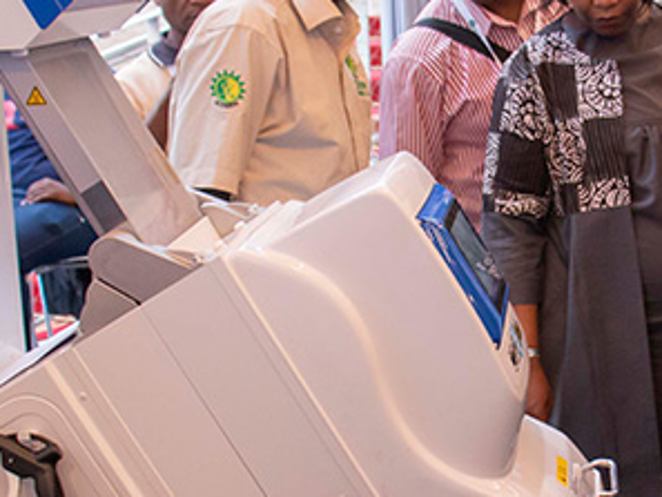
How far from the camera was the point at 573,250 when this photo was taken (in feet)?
7.00

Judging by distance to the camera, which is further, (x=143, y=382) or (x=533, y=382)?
(x=533, y=382)

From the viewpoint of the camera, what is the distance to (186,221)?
1.63 meters

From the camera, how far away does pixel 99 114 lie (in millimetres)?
1599

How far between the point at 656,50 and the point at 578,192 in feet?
0.89

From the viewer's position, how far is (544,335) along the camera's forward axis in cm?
222

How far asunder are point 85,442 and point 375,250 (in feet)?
1.17

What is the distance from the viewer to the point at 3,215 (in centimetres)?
172

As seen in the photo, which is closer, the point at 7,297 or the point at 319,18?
the point at 7,297

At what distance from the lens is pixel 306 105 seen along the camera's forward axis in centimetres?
237

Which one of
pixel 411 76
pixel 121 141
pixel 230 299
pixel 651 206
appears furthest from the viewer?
pixel 411 76

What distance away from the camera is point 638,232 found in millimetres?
2111

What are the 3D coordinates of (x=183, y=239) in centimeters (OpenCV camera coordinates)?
(-16, -1, 153)

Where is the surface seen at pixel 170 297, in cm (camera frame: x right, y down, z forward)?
(-15, 5, 134)

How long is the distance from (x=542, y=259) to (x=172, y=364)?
101cm

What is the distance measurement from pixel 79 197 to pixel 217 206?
8.6 inches

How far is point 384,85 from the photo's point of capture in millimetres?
2600

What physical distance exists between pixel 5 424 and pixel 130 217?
271 millimetres

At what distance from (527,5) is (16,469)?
173 centimetres

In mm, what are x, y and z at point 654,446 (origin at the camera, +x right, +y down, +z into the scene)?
(531, 327, 2138)

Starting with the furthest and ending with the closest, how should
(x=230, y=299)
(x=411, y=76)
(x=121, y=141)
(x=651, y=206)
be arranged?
(x=411, y=76)
(x=651, y=206)
(x=121, y=141)
(x=230, y=299)

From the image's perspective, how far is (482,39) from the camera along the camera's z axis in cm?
262
